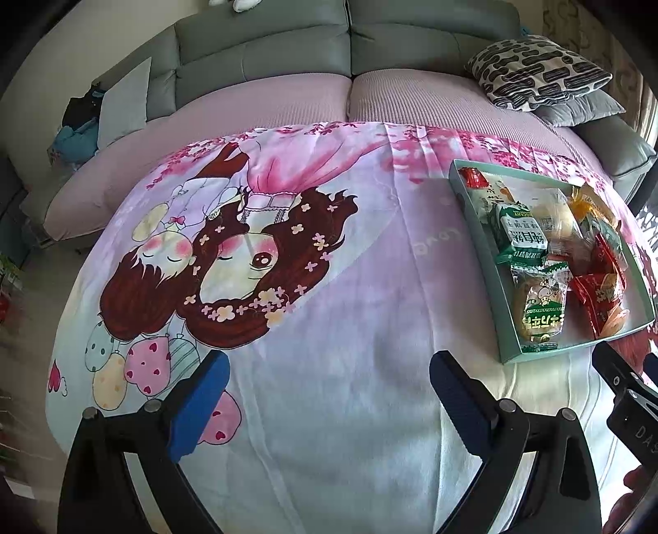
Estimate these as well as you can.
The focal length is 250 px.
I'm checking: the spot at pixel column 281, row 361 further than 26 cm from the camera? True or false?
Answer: false
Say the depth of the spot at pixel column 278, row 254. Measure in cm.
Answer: 23.3 cm
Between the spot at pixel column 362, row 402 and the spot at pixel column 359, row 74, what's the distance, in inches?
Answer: 40.3 in
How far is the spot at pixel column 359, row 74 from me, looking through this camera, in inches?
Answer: 27.7 in
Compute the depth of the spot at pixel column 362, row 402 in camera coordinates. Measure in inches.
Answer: 6.2 in
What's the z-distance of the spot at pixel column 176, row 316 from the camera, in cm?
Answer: 20.8 cm
